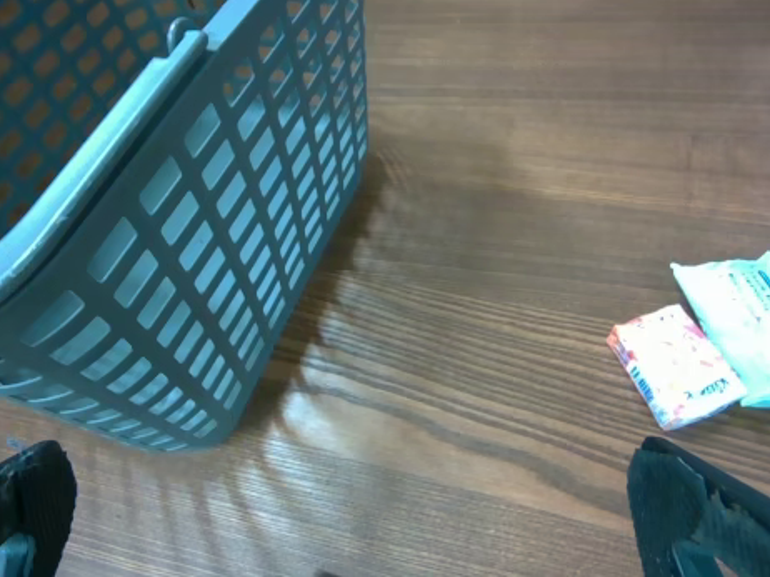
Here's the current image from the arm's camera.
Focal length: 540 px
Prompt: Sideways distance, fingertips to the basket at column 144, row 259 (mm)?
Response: 93 mm left to line up with the basket at column 144, row 259.

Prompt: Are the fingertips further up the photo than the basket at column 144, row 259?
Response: No.

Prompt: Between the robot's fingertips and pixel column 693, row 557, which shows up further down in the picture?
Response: Pixel column 693, row 557 is further down in the picture.

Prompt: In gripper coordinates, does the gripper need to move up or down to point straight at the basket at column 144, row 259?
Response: For pointing at the basket at column 144, row 259, the required vertical shift in the end effector's frame is down.

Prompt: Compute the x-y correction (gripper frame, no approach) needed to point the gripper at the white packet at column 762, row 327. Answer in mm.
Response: In the end effector's frame, pointing the fingers straight at the white packet at column 762, row 327 calls for a shift of 274 mm right and 116 mm down.

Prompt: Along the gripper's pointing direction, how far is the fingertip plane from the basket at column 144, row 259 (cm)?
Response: 14.8 cm or so.

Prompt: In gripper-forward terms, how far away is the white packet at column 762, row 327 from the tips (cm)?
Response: 23.9 cm.

